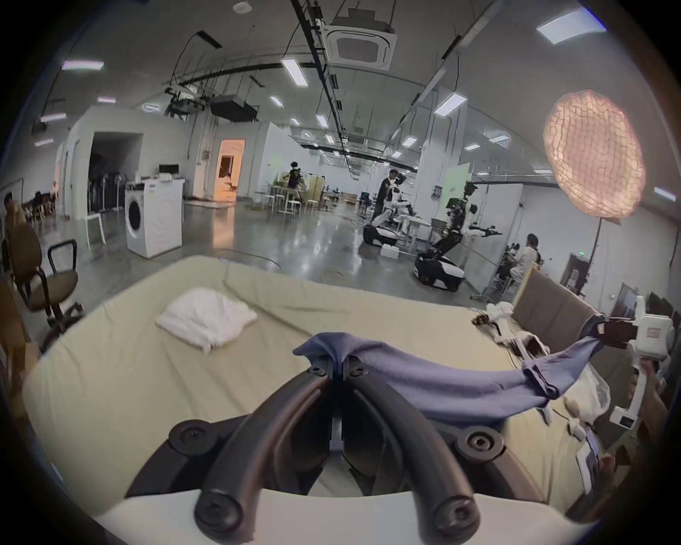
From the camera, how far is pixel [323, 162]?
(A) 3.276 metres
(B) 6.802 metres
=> (B) 6.802 metres
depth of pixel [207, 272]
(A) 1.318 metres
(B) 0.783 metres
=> (B) 0.783 metres
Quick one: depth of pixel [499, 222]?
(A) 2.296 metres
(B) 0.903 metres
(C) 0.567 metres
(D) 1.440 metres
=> (A) 2.296 metres
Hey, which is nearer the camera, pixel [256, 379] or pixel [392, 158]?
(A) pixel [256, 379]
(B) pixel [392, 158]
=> (A) pixel [256, 379]
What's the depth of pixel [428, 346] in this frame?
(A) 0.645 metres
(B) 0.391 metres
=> (A) 0.645 metres
